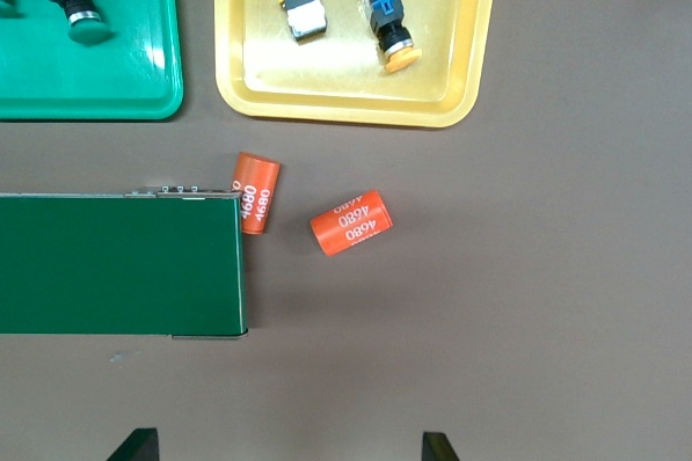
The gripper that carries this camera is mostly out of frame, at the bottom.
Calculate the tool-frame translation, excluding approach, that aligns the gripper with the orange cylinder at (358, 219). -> Right: 5.1 cm, up: 8.7 cm
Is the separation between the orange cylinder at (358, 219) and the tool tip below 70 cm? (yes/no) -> Yes
